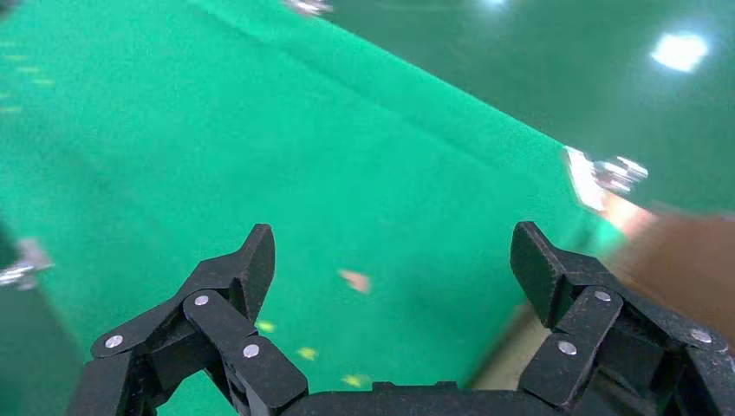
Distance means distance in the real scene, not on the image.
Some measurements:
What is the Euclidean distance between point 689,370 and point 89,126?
About 77.3 cm
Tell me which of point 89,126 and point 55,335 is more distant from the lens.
Point 89,126
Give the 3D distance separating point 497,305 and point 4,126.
About 86.1 cm
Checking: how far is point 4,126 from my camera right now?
About 66.4 cm
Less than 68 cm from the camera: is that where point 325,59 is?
Yes
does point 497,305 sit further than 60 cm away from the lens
No
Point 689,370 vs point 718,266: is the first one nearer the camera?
Yes
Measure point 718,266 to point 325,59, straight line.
About 52.9 cm
